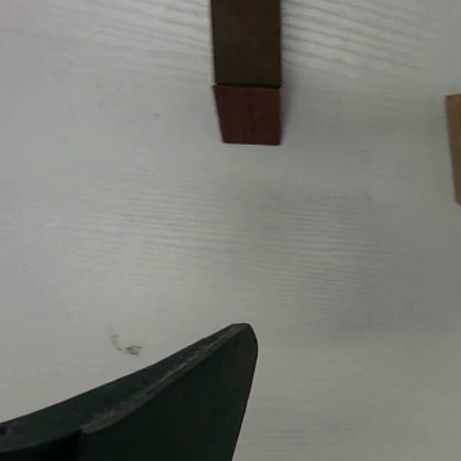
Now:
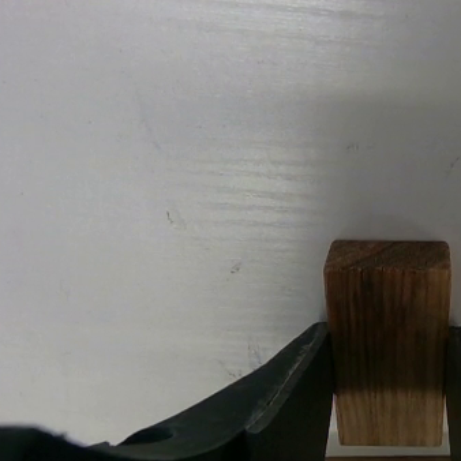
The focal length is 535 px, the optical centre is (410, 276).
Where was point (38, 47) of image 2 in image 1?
out of view
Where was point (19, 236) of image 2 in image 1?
out of view
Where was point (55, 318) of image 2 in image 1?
out of view
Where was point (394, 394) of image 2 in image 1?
out of view
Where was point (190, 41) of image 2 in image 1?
out of view
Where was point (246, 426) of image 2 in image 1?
on the gripper
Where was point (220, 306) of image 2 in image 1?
out of view
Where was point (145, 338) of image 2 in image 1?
out of view
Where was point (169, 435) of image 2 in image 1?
on the gripper
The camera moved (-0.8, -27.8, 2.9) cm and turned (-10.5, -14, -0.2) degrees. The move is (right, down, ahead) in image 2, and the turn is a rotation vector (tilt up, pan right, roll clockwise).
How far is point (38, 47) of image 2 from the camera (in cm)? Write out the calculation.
Match in image 1: out of view, so can't triangulate
Depth by eye ≈ 11.2 cm
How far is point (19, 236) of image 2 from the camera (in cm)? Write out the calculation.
Match in image 1: out of view, so can't triangulate
Depth by eye ≈ 13.6 cm
